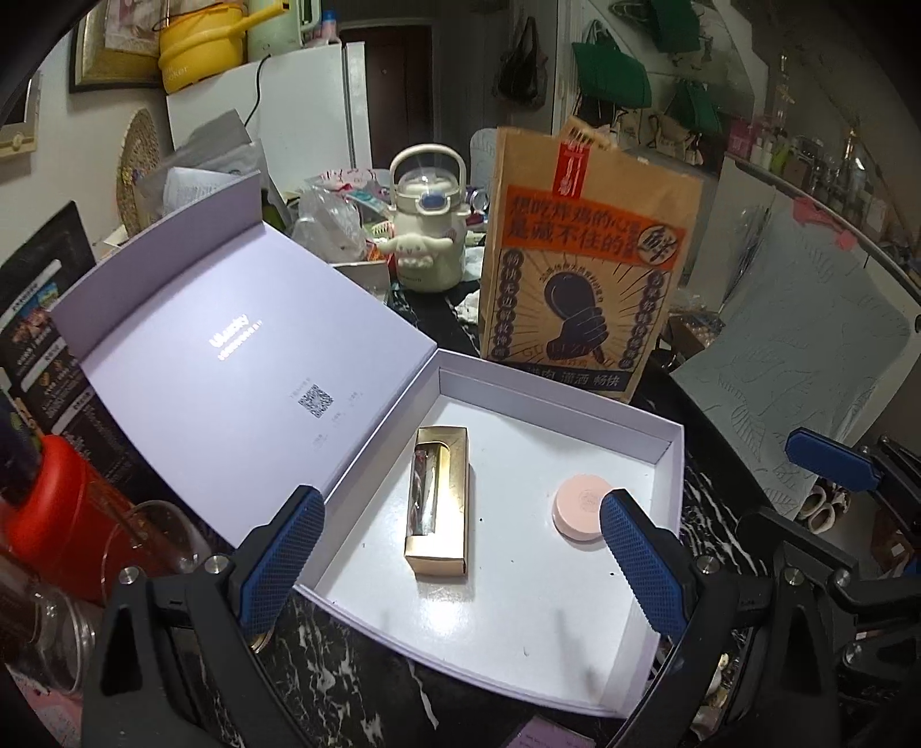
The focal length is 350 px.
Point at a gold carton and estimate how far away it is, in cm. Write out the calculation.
Pixel: (441, 501)
Endpoints: (408, 501), (468, 502)
Apparent size = √((468 - 408)² + (502 - 501)²) = 60 px
Actual size ≈ 3.8 cm
Depth = focal length · actual size / apparent size = 350 · 3.8 / 60 = 22.2 cm
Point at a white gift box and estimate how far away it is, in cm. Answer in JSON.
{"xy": [576, 633], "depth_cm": 18.9}
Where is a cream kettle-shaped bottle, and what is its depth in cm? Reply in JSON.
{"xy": [426, 231], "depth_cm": 38.7}
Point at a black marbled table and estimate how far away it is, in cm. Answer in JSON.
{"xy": [346, 662], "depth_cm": 17.6}
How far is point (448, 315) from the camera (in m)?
0.436
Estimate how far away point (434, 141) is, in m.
3.051
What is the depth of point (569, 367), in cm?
29.5
